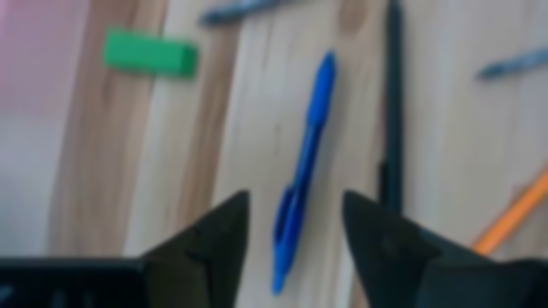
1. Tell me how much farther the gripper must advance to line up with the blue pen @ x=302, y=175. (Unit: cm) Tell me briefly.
Something like 4.8 centimetres.
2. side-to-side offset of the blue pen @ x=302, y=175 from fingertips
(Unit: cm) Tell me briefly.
Looks like 0.4 centimetres right.
